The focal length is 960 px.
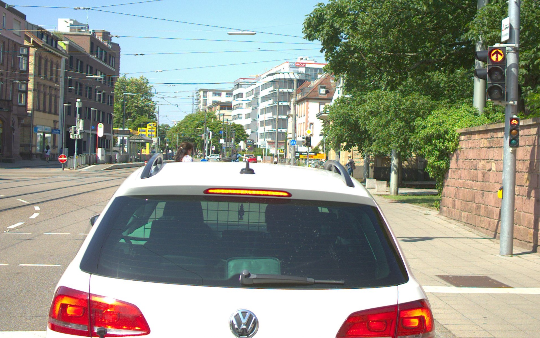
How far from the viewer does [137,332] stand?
3.74 metres

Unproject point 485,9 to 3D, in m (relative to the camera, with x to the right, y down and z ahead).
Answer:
(5.91, -4.21, 26.16)

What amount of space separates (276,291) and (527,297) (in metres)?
7.19

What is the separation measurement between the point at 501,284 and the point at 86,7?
61.7 feet

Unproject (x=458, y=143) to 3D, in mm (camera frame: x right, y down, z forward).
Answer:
(4189, -491, 21257)

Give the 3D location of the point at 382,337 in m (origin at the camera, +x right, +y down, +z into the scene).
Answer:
(0.44, 0.65, 3.68)

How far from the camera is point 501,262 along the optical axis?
1387 centimetres

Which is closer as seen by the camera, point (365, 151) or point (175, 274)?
point (175, 274)

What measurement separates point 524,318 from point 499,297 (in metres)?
1.46

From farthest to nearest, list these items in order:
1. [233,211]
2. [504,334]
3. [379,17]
1. [379,17]
2. [504,334]
3. [233,211]

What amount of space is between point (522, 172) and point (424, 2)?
32.9 feet

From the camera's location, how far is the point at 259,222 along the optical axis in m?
3.75

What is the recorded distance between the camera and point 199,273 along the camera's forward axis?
371 centimetres

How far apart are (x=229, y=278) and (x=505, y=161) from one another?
1496 cm

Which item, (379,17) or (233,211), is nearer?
(233,211)

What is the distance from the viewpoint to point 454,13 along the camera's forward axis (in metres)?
25.7

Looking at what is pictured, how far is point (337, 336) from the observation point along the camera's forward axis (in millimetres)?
3617

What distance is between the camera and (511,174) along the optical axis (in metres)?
17.4

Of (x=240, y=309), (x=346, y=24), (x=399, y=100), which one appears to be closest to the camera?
(x=240, y=309)

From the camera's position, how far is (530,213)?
16.1 meters

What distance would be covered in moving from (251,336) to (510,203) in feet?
48.0

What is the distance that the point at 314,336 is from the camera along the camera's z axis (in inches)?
142

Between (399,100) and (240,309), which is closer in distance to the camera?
(240,309)
